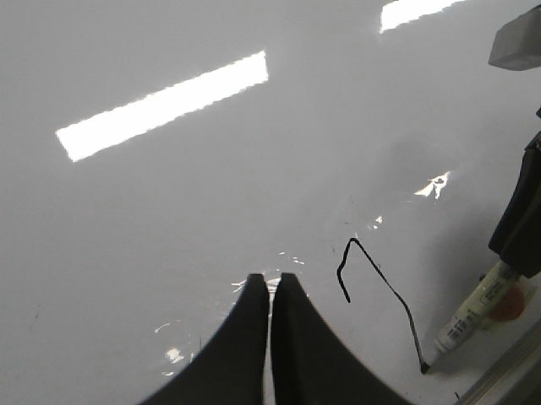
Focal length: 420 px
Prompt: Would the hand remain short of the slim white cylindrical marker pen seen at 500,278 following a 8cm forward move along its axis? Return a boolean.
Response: true

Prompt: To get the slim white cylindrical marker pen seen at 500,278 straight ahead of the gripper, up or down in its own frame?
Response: down

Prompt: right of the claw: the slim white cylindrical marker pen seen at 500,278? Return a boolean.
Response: true

